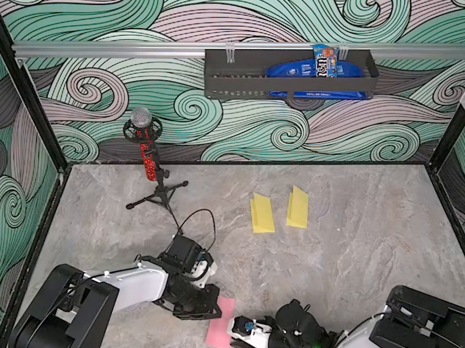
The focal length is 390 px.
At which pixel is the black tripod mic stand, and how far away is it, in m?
(147, 129), 0.977 m
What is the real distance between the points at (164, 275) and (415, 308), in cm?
39.1
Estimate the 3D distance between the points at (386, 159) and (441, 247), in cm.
35.4
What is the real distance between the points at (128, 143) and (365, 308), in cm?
69.8
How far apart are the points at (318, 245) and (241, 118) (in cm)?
42.5
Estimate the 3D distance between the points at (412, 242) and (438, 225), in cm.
10.1
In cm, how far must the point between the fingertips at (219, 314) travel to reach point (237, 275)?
11.4
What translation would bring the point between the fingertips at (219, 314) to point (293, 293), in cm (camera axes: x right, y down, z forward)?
17.9, -3.7, 4.4
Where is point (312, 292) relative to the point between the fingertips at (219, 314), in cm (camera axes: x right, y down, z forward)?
22.5, -4.0, 4.3
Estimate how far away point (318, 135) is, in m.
1.207
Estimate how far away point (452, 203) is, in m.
1.197
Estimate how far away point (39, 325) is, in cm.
48.8
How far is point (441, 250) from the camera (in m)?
1.034
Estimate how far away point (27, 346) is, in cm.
47.4
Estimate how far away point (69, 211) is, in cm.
111.6
